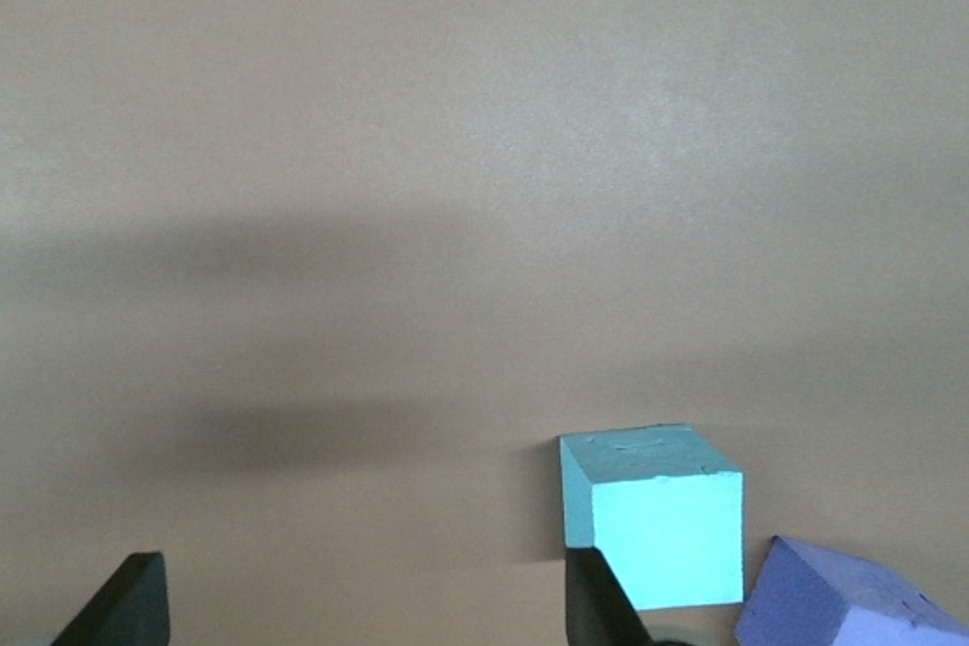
you're the gripper. is the light blue block @ column 652, row 513 less than 0.1 meters from your fingertips? Yes or no? Answer: no
To aim at the purple block @ column 857, row 631, where should the TCP go, across and up or down in m? Answer: right: 0.203; down: 0.091
Along the tool's pointing axis, how far past the tip is the purple block @ column 857, row 631 in m? Answer: 0.112
